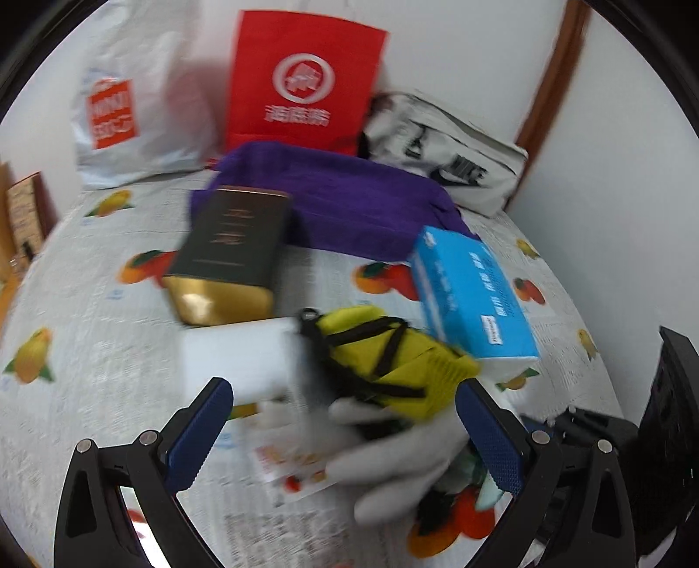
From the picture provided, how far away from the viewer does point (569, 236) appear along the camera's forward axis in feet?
1.591

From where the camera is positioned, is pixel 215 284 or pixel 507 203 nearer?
pixel 215 284

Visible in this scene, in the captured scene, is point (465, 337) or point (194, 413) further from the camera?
point (465, 337)

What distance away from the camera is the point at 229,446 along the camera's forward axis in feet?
0.477

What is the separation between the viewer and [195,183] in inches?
12.57

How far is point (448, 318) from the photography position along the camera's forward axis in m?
0.213

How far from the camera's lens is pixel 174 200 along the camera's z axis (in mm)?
285

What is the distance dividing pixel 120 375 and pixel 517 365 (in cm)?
32.7

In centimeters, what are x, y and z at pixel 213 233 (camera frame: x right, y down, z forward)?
(-9.6, -5.1, 17.4)

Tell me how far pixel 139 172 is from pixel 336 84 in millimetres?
328

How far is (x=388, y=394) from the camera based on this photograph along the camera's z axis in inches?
5.35

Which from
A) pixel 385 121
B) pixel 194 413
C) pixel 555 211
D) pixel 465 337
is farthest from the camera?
pixel 555 211

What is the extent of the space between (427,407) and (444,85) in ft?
2.100

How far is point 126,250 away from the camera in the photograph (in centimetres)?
21.7

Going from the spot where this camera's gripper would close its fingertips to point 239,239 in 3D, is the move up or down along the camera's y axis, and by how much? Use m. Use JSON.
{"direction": "up", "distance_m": 0.080}

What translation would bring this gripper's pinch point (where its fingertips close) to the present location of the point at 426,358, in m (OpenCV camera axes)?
(0.043, -0.006, 0.006)

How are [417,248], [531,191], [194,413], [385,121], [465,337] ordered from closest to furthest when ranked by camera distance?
[194,413] → [465,337] → [417,248] → [385,121] → [531,191]

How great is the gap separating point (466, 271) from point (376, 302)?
9.1cm

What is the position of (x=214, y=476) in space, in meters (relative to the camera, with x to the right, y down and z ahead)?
(-0.083, 0.110, 0.129)

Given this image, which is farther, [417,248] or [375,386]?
[417,248]

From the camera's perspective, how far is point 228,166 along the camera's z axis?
0.282 meters

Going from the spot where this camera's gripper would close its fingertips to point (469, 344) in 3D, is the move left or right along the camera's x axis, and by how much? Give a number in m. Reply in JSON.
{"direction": "right", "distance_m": 0.092}

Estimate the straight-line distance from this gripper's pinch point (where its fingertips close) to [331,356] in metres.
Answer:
0.027

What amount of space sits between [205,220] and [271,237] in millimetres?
57

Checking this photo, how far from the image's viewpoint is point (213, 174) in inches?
13.54

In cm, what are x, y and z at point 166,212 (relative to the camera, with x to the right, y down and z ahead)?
(-22.4, -11.5, 26.7)

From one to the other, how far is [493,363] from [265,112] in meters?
0.446
